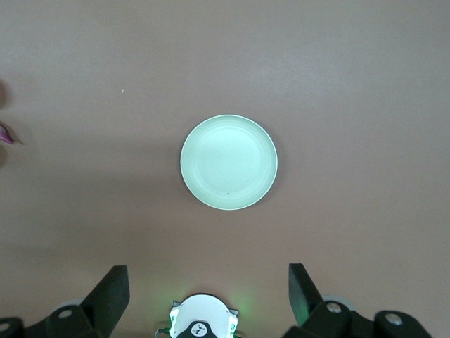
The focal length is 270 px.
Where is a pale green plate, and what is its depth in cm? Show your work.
Pixel: (228, 162)
Opposite edges: (181, 162), (277, 162)
Size in pixels = 277 - 181 = 96 px
Physical size ≈ 22.4 cm
Distance from the camera = focal length · physical size / size in pixels = 270 · 22.4 / 96 = 63.0 cm
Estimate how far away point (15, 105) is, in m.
0.652
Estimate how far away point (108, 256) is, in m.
0.733
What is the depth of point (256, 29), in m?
0.580
